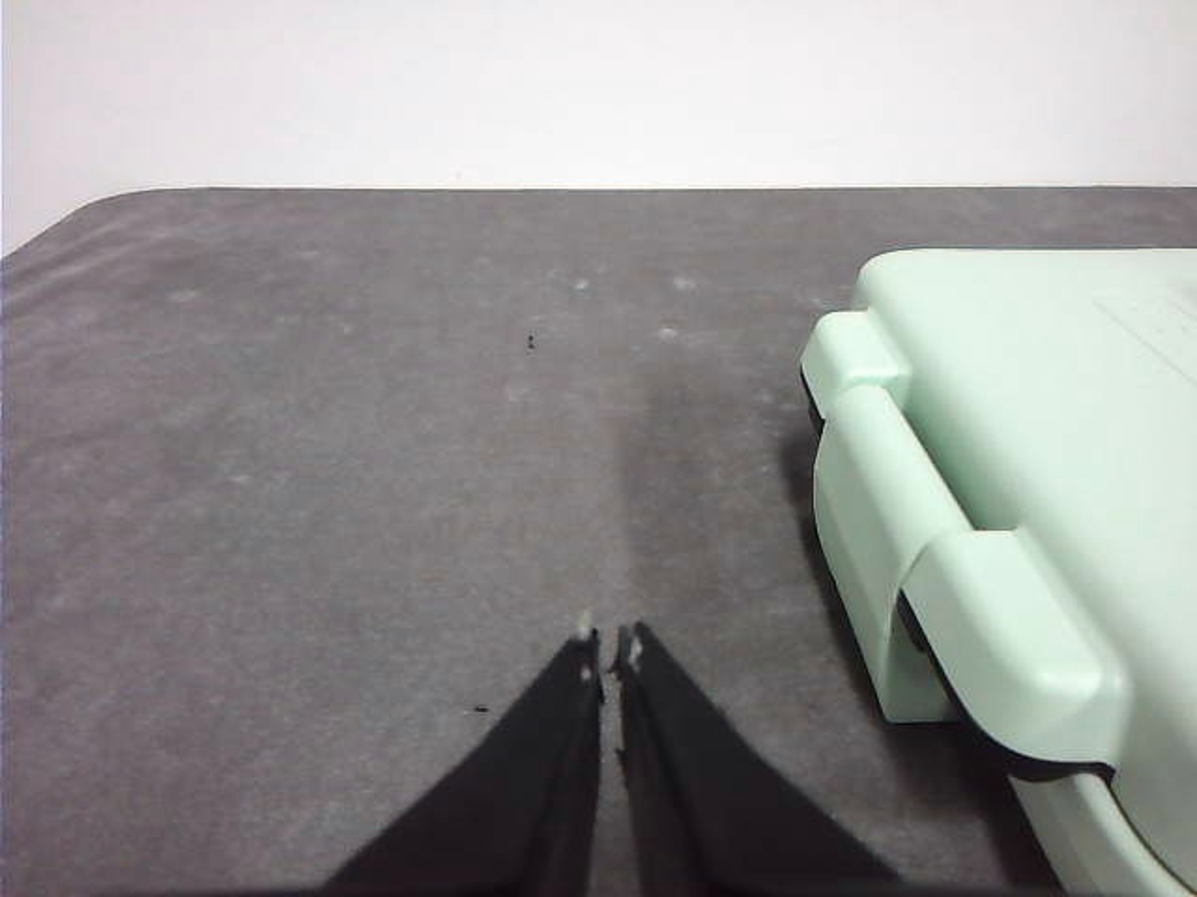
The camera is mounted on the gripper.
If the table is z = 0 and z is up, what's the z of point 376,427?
0.000 m
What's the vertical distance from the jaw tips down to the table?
0.115 m
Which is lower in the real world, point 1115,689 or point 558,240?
point 558,240
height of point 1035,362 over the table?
0.087 m
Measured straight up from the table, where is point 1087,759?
0.059 m
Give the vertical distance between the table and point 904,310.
0.085 m
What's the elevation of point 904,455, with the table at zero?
0.073 m
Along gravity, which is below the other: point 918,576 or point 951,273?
point 918,576
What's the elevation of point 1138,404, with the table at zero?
0.088 m
